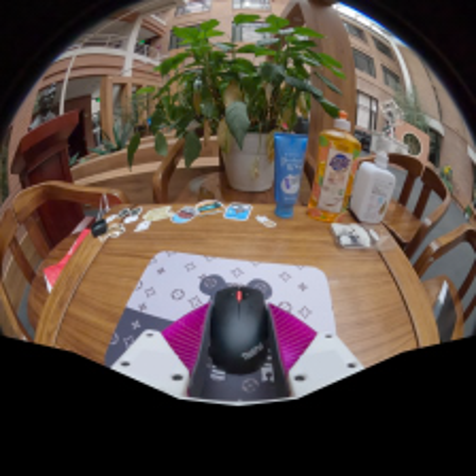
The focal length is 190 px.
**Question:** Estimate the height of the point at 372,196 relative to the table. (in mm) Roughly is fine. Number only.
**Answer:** 70

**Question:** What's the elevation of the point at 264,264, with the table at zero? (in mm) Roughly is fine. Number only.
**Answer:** 0

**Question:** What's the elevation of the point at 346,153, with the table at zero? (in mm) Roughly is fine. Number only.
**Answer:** 146

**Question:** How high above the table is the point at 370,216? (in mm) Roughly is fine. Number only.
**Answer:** 22

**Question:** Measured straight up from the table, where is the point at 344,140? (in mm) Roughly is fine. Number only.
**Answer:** 169

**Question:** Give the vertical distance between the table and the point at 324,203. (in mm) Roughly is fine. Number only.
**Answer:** 38

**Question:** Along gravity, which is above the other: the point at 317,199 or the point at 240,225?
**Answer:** point at 317,199

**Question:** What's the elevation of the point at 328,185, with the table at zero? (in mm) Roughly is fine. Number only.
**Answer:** 78

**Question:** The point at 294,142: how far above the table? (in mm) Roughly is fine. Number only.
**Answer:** 147

